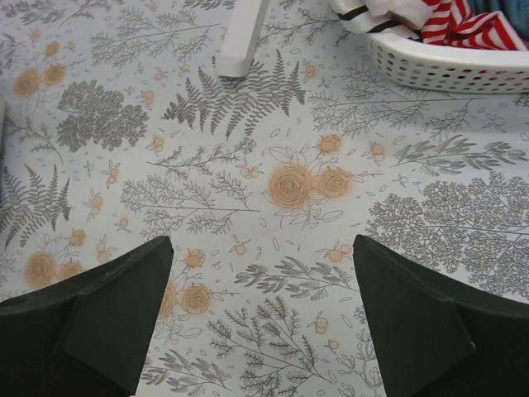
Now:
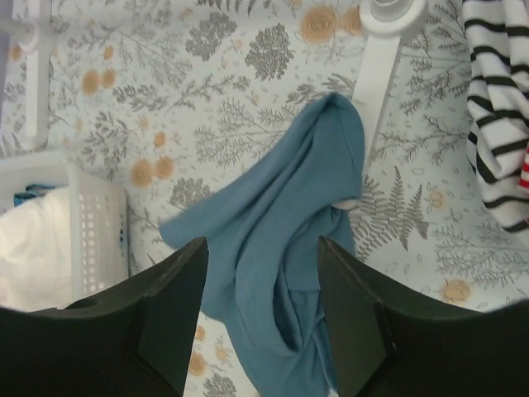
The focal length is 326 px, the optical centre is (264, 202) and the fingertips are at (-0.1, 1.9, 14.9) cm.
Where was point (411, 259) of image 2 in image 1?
[292, 123]
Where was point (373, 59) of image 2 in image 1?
out of view
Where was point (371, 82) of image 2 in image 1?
out of view
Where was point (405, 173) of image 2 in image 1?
[285, 53]
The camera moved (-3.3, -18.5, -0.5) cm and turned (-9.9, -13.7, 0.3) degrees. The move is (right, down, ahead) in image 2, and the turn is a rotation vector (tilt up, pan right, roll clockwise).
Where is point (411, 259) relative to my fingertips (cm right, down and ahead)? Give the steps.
Match in image 1: (292, 123)
Lens distortion: small
With the camera's turn undone = (292, 123) rotated by (9.9, 13.7, -0.3) degrees = (378, 53)
Parallax in y = 53 − 259 = -206 px
Pixels from centre = 53 − 202 = -149 px
Depth = (focal length × move down − pixels from centre × move ahead) / parallax = (326 × (-18.5) − (-149) × (-0.5)) / (-206) = (-6031 − 74.5) / (-206) = -6105.5 / (-206) = 29.6 cm
Right of the camera = (x − centre x) × depth / focal length = (411 − 264) × 29.6 / 326 = 13.3 cm
Down from the camera = (y − centre y) × depth / focal length = (259 − 202) × 29.6 / 326 = 5.2 cm
Offset = (right, down, depth) − fingertips = (13.3, 5.2, 29.6) − (-0.1, 1.9, 14.9) = (13.4, 3.3, 14.7) cm
Between the fingers? no
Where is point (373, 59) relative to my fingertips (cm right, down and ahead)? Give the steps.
Match in image 1: out of view, so can't triangulate
Estimated depth ≈ 29.5 cm
Right of the camera ≈ 9.9 cm
Down from the camera ≈ -13.1 cm
Offset = (right, down, depth) − fingertips = (9.9, -13.1, 29.5) − (-0.1, 1.9, 14.9) = (10.0, -15.0, 14.6) cm
Between the fingers? no
